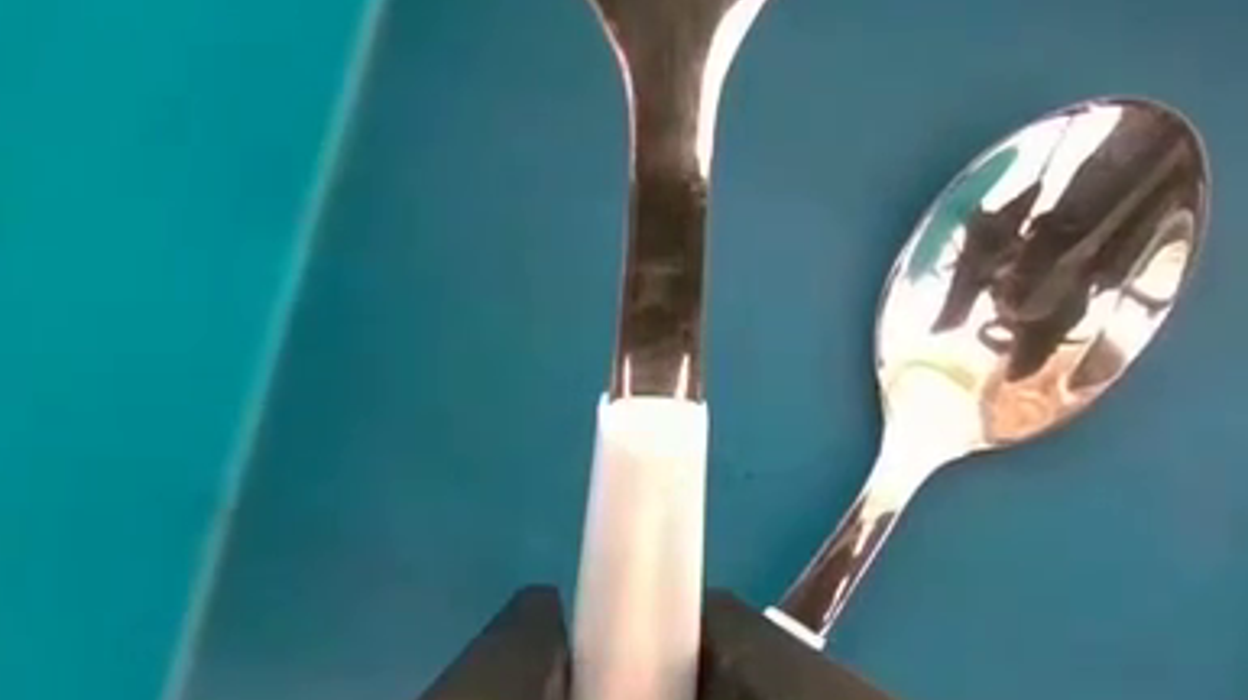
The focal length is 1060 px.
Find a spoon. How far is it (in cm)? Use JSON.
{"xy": [1051, 247], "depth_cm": 11.4}
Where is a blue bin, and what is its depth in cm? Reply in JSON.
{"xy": [196, 487], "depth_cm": 13.8}
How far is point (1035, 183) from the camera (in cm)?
11.3
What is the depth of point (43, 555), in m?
0.114
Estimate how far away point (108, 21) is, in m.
0.095
